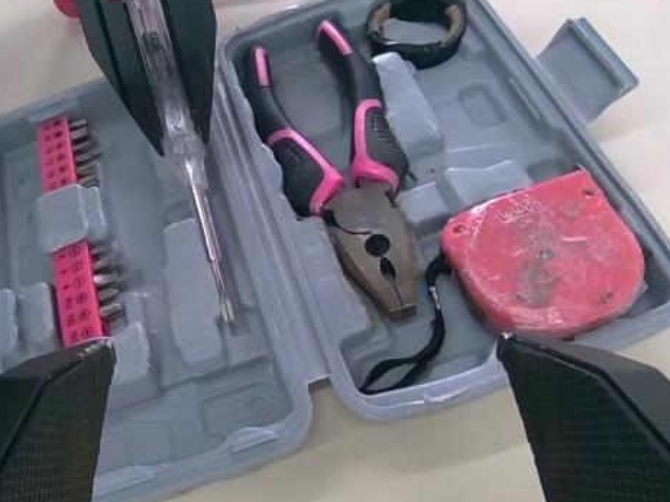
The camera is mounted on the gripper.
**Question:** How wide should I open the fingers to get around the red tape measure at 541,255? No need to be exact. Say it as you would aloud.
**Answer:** Six centimetres

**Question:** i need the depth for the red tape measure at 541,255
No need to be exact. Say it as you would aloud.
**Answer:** Nineteen centimetres

